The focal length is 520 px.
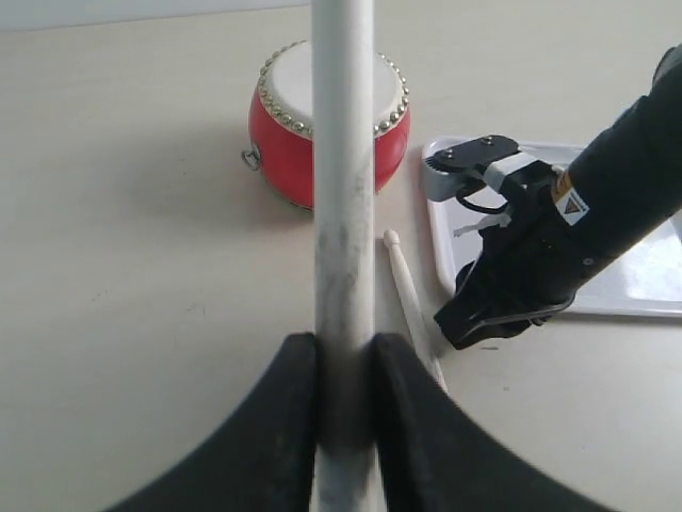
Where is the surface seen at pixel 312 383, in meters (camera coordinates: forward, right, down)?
(0.098, -0.005, 0.028)

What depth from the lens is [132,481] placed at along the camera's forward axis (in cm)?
33.4

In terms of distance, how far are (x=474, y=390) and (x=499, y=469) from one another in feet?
1.125

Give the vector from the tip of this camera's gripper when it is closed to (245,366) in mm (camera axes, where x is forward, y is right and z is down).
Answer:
(264, -70, 66)

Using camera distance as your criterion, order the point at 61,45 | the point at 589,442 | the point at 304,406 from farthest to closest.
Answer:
the point at 61,45, the point at 589,442, the point at 304,406

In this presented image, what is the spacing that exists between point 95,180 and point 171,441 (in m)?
0.242

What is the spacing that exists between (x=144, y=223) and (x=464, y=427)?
413mm

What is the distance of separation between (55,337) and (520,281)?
1.070 feet

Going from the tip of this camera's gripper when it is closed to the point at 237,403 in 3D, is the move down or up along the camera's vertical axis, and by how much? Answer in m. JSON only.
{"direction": "down", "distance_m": 0.088}

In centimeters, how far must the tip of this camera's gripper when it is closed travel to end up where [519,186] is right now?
24.3

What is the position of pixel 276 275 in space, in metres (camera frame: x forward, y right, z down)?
(0.429, -0.051, 0.036)

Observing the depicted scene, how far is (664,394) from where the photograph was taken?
15.84 inches

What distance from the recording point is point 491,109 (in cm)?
57.7

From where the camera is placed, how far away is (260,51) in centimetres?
59.9

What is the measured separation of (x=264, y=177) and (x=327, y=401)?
399 millimetres

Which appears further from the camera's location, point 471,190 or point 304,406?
point 471,190

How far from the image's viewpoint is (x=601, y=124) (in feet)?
1.904

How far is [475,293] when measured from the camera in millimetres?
361

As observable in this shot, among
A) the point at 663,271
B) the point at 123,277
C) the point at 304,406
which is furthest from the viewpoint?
the point at 663,271

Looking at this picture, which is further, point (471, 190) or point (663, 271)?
point (663, 271)

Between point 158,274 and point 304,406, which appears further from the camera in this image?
point 158,274

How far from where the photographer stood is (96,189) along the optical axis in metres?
0.462

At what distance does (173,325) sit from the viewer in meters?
0.396

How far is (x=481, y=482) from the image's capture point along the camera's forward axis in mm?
64

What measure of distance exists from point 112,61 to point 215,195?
218 millimetres

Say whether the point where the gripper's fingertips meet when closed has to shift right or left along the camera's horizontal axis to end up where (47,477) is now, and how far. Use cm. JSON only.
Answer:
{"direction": "left", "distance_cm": 18.4}

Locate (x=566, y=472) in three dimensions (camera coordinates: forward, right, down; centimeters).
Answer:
(36.2, 15.5, 16.4)
